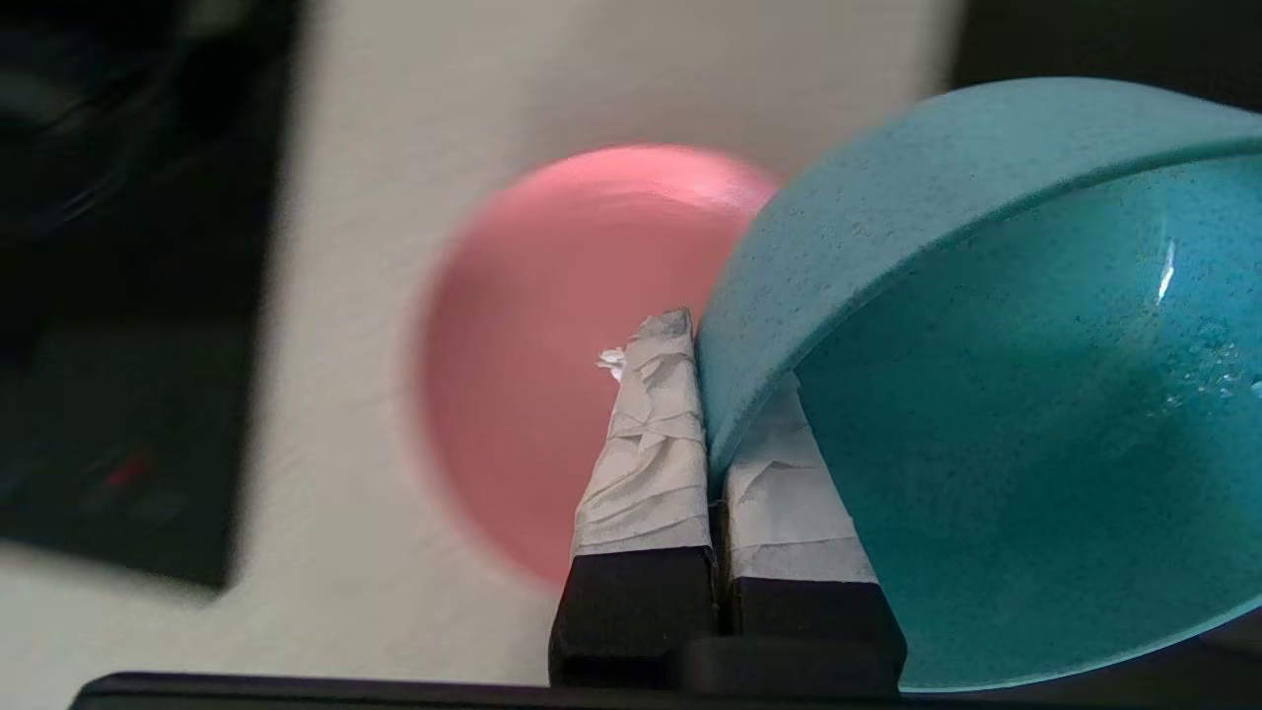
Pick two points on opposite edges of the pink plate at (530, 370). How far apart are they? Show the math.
True span ≈ 18.0 cm
Edge pixels: (456, 508), (652, 146)
Span in pixels = sqrt((652 - 456)^2 + (508 - 146)^2) = 412 px
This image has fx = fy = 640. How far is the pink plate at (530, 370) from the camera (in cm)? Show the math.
Depth = focal length * true span / span in pixels = 640 * 18.0 / 412 = 28.0 cm
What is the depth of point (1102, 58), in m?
0.29
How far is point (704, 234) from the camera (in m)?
0.29
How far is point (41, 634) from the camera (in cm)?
33.4
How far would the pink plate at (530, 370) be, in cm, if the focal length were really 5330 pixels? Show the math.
Depth = focal length * true span / span in pixels = 5330 * 18.0 / 412 = 232.9 cm
